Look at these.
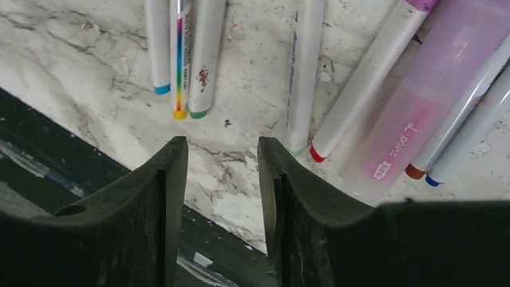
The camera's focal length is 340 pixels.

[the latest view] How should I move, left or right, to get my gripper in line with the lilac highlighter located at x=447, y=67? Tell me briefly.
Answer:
Confirmed: right.
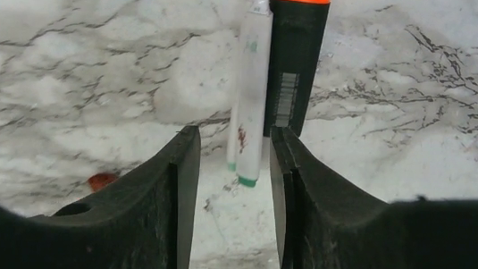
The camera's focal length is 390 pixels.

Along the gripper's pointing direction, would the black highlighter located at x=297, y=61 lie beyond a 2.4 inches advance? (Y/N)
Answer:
N
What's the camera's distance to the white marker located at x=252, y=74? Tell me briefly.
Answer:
Maybe 7.4 inches.
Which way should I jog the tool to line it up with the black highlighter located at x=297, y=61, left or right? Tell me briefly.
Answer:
It's right for the black highlighter located at x=297, y=61.
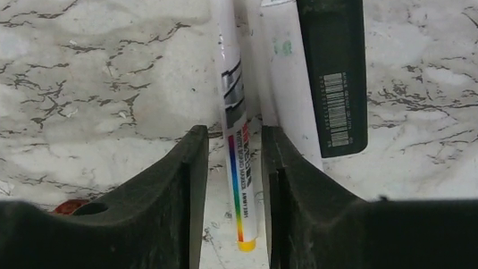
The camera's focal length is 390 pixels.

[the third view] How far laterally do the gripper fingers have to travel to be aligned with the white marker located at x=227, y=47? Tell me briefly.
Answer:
Around 0.1 inches to the left.
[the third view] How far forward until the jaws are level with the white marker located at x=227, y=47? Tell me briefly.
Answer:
0.8 inches or so.
